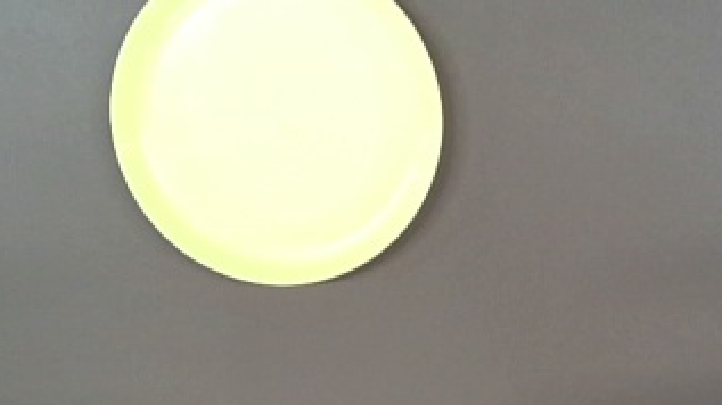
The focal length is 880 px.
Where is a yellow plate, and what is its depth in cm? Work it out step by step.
Position in the image: (276, 94)
Edge pixels: (160, 230), (390, 0)
Apparent span = √((390 − 160)² + (230 − 0)²) = 325 px
Physical span ≈ 18.4 cm
Distance = focal length × physical span ÷ apparent span = 880 × 18.4 ÷ 325 = 49.8 cm
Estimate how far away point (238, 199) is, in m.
0.514
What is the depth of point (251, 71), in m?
0.494
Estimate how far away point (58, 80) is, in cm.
50.0
